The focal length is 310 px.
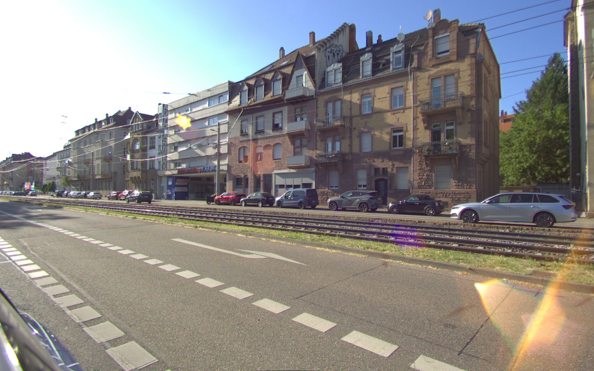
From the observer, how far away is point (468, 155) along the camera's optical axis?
74.8 ft

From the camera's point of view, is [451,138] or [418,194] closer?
[418,194]

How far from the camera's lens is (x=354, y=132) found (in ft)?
95.7

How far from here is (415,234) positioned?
10.1 meters

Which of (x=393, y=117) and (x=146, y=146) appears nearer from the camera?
(x=393, y=117)

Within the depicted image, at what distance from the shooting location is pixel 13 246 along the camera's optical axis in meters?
8.23

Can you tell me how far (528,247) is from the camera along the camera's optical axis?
8.14 m

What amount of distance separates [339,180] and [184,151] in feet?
94.1

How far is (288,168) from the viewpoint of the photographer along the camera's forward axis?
3348 cm

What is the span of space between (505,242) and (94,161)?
86.1 m

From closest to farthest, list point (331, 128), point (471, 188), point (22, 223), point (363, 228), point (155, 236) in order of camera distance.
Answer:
point (155, 236), point (363, 228), point (22, 223), point (471, 188), point (331, 128)

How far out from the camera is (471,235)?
10.5 meters

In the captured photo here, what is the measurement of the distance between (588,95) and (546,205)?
11.4m

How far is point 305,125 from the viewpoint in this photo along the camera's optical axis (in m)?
32.4

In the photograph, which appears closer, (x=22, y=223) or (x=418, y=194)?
(x=22, y=223)

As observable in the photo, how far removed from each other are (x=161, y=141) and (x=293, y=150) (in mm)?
27372

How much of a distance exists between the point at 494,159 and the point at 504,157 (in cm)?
1592

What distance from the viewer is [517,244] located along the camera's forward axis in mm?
8350

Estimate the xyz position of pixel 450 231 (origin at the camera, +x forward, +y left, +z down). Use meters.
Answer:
(10.91, -5.59, 1.62)

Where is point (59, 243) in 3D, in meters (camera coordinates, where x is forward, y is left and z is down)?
(8.59, 6.49, 1.59)

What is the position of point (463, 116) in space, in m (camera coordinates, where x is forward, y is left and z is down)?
(23.07, -12.78, -4.93)

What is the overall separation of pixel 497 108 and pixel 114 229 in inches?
1405

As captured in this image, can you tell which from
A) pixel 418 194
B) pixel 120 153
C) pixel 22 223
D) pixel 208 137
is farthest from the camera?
pixel 120 153
